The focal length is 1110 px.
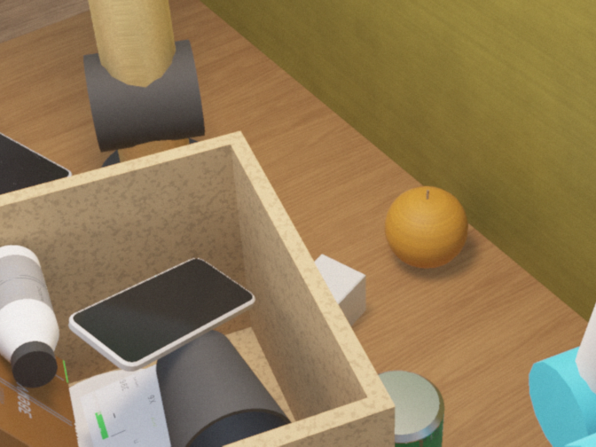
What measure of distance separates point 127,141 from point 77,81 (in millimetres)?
302

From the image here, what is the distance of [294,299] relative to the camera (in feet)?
2.67

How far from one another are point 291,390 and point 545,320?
0.26 metres

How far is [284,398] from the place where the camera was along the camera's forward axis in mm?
964

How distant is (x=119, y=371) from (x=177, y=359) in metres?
0.17

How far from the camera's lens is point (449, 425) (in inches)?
36.97

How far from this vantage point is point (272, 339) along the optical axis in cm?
94.1

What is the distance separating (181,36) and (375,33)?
0.36 meters

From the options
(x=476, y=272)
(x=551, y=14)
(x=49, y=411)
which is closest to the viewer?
(x=49, y=411)

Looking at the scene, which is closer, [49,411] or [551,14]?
[49,411]

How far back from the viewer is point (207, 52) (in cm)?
136.7

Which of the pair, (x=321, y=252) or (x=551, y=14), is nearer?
(x=551, y=14)

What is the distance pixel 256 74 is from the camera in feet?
4.36

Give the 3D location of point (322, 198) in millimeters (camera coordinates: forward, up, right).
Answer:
(1159, 26, 26)

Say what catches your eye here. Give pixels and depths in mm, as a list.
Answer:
- cup (214,395): 764 mm
- bottle (21,314): 776 mm
- phone (160,314): 828 mm

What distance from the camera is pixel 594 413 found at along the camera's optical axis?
67.6 centimetres

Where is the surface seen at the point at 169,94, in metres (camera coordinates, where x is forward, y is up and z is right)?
(1.045, 0.122, -0.121)

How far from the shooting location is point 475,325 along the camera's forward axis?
40.16 inches
